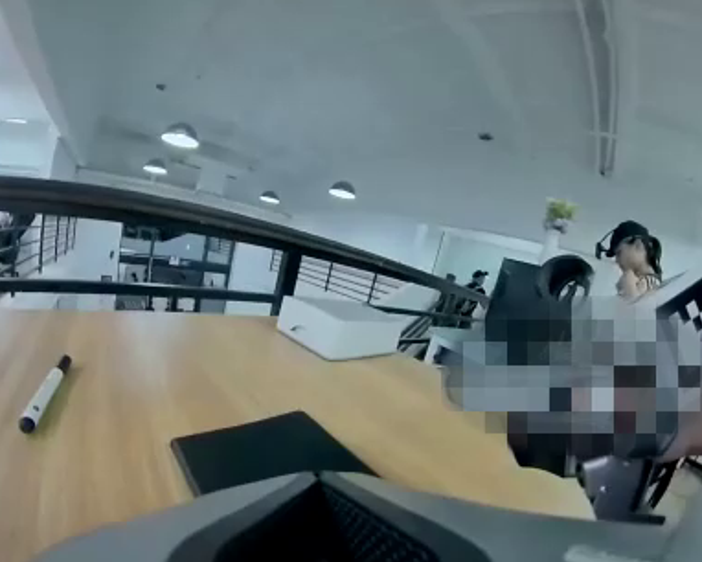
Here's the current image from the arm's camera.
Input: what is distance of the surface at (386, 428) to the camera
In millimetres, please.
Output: 331 mm
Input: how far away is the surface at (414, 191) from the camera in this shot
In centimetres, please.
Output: 554 cm
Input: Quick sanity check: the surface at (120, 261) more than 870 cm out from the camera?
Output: no
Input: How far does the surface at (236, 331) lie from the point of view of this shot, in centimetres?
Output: 55 cm
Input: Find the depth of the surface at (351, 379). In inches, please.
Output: 18 in
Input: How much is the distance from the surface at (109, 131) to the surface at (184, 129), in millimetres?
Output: 3106 mm
